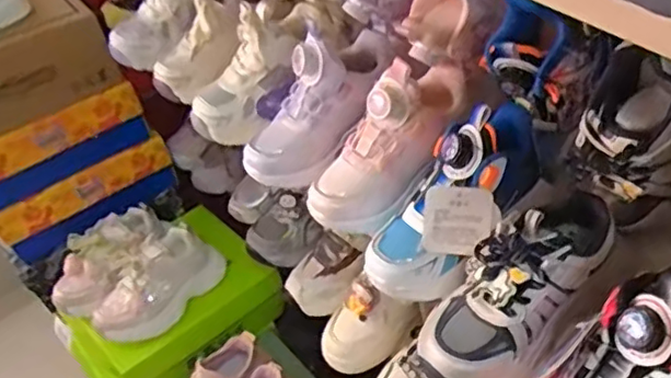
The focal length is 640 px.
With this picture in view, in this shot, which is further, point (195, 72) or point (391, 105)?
point (195, 72)

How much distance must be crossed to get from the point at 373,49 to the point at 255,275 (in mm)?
431

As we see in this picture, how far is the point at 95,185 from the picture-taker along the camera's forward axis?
930 millimetres

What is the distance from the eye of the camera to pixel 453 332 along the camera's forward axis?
435 mm

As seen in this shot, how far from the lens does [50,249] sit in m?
0.93

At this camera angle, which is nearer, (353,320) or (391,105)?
(391,105)

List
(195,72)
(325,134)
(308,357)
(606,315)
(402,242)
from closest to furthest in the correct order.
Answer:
(606,315)
(402,242)
(325,134)
(195,72)
(308,357)

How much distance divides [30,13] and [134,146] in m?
0.20

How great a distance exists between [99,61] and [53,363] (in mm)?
805

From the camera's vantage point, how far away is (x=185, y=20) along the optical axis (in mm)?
772

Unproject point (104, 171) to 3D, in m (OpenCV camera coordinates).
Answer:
(-0.310, -0.021, 0.927)

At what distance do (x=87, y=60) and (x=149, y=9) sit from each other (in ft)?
0.38

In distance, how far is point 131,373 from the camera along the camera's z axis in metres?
0.88

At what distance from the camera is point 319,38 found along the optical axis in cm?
59.3

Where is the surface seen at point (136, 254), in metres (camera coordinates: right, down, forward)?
(-0.263, 0.090, 0.893)

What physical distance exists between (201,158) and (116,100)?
0.16m

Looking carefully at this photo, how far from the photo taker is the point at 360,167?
565 millimetres

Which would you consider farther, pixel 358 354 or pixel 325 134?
pixel 358 354

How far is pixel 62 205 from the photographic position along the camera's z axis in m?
0.92

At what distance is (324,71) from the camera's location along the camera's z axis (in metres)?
0.59

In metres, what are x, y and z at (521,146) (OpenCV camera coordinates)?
(0.152, -0.035, 0.513)

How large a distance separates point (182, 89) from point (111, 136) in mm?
229

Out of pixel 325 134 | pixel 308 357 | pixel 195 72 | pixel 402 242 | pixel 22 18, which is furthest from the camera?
pixel 308 357
